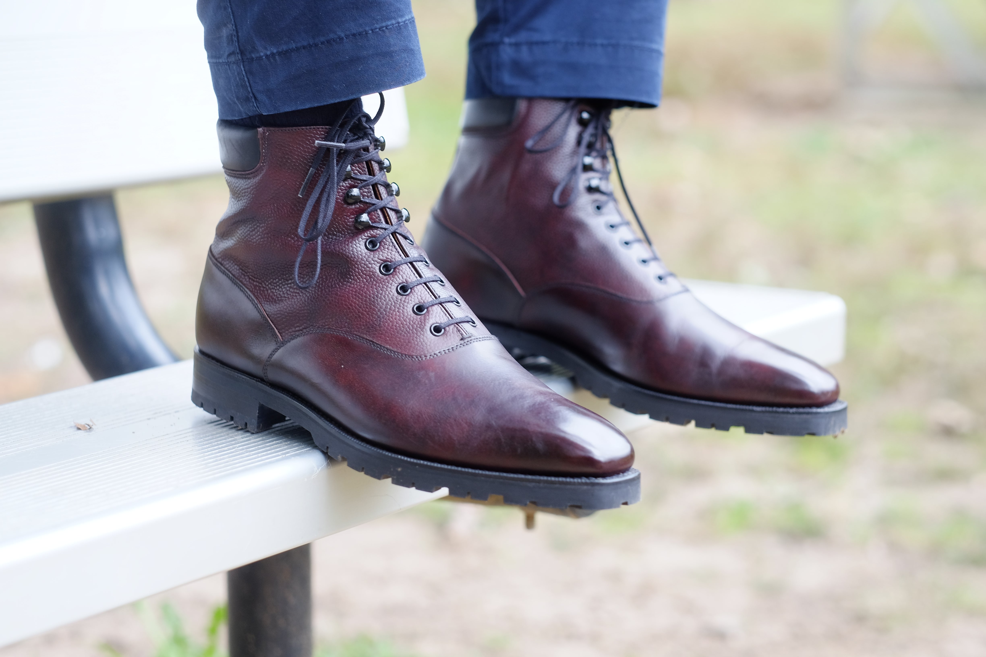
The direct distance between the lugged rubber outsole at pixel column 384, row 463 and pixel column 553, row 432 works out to 10.4 cm.
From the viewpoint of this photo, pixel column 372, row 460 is 87.3 cm away.
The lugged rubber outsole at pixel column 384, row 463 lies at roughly 87.3 cm from the camera.
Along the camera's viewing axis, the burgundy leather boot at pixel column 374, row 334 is 90.1 cm out.
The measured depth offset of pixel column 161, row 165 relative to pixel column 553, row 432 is 43.6 cm.
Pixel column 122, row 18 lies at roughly 122.9 cm from the camera.
